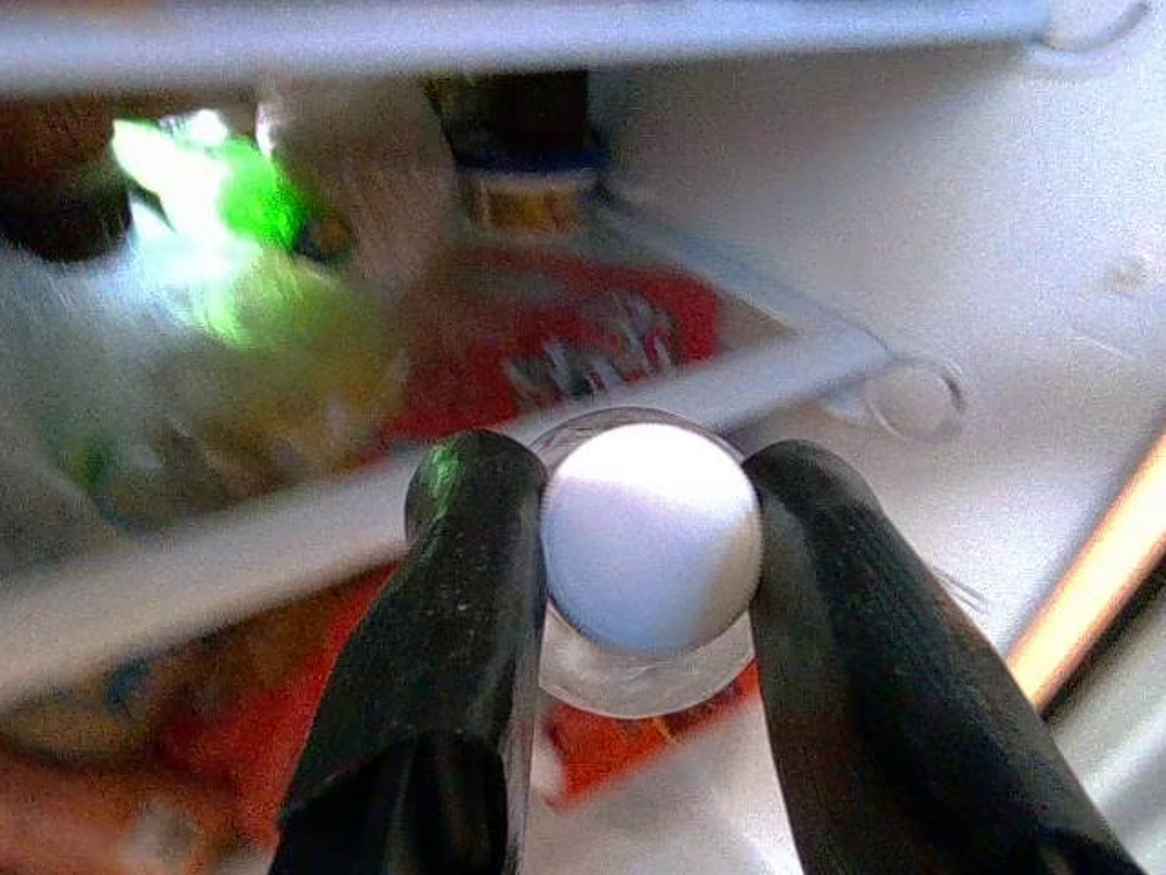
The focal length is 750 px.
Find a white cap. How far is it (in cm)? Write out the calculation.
Position in the image: (649, 509)
Edges: (651, 423), (651, 653)
Apparent span = 653 - 423 = 230 px
Real span ≈ 2.8 cm
Distance from the camera = focal length * real span / apparent span = 750 * 2.8 / 230 = 9.1 cm
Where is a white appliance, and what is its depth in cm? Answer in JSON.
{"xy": [920, 181], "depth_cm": 33.4}
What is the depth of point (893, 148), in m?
0.338
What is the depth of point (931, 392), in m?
0.368
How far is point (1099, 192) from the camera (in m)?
0.287
